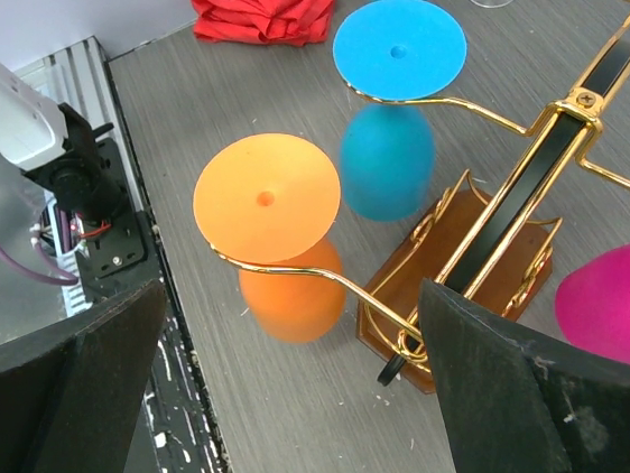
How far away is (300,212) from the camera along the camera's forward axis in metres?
0.220

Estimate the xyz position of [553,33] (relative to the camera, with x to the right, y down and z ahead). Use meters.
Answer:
(0.307, -0.262, 0.576)

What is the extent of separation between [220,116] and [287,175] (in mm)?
410

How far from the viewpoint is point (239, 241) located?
0.214 metres

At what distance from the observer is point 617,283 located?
288 millimetres

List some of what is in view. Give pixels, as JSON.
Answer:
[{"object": "orange glass", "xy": [274, 246]}]

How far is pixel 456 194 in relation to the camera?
499 mm

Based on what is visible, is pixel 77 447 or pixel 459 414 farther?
pixel 459 414

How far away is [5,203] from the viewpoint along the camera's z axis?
593 mm

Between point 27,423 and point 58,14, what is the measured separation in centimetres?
75.5

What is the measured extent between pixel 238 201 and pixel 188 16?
637 mm

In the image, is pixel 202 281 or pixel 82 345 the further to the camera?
pixel 202 281

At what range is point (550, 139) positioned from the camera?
20.7 cm

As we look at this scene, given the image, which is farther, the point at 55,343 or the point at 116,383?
the point at 116,383

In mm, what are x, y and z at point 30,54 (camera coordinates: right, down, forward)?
(-450, -289, 672)

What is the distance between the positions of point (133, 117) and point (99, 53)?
0.512 feet

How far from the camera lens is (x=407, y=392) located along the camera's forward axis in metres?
0.444

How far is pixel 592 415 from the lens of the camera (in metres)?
0.064
